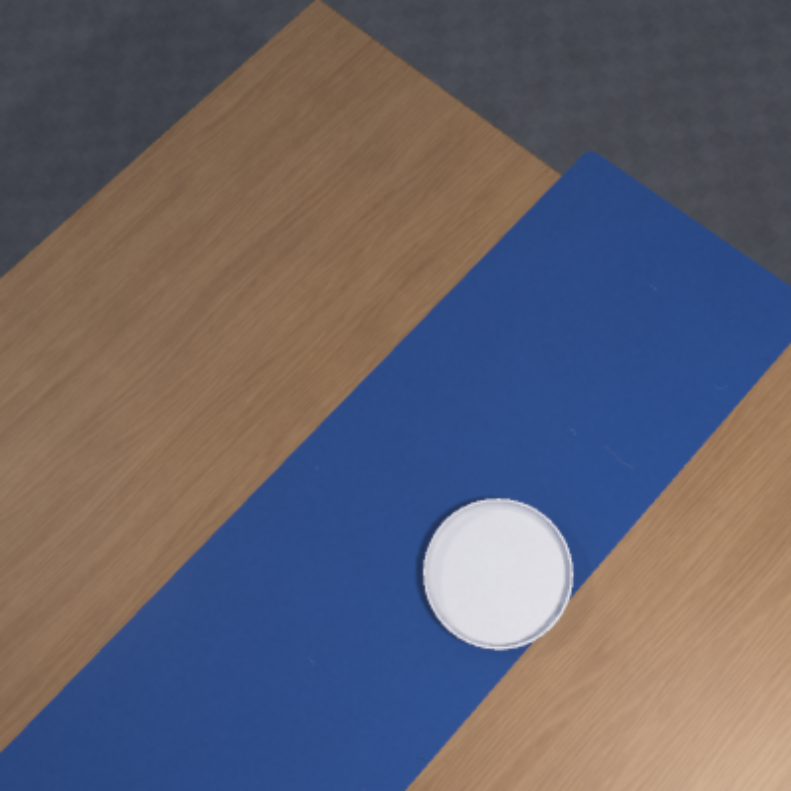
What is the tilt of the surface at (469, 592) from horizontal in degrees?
approximately 0°
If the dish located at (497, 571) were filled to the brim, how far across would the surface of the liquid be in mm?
approximately 90mm
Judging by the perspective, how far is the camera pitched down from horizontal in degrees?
approximately 69°
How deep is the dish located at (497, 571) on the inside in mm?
approximately 11mm
